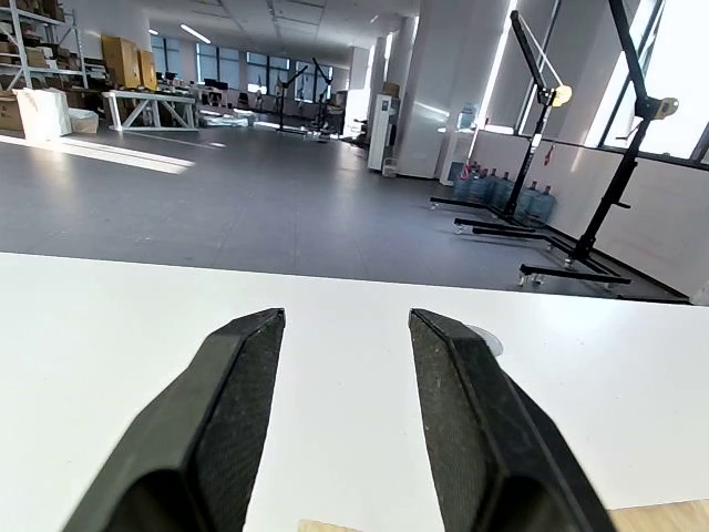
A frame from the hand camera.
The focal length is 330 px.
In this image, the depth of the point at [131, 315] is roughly 29.1 cm.
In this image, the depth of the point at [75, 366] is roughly 23.8 cm.
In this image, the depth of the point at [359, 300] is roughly 37.4 cm.
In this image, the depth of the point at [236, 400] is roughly 6.5 cm.
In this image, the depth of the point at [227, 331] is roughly 7.4 cm.
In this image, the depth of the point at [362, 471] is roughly 20.7 cm.
